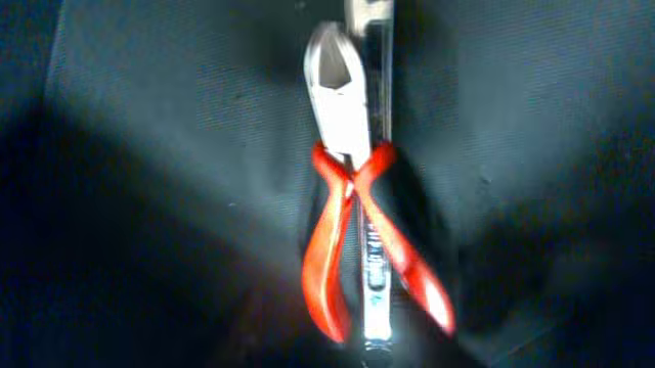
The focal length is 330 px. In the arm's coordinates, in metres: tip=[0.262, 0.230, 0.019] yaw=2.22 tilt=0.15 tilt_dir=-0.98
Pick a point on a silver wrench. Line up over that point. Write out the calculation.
Silver wrench: at (381, 296)
Going straight down, the gripper lands at: (332, 267)
Error right in the image ≈ 0.017 m
Error up in the image ≈ -0.018 m
Image right, in the arm's axes = (cos(yaw), sin(yaw)) = (cos(2.22), sin(2.22)) = (-0.605, 0.797)
Image up, in the arm's axes = (-sin(yaw), cos(yaw)) = (-0.797, -0.605)
Move = error right × image right + error up × image up = 0.017 × (-0.605, 0.797) + (-0.018) × (-0.797, -0.605) = (0.004, 0.024) m
Goal = tip + move = (0.262, 0.230) + (0.004, 0.024) = (0.266, 0.254) m
Distance to move = √(0.004² + 0.024²) = 0.024 m
Lined up to begin with (within 0.02 m)? 0.024 ≥ 0.02, so no
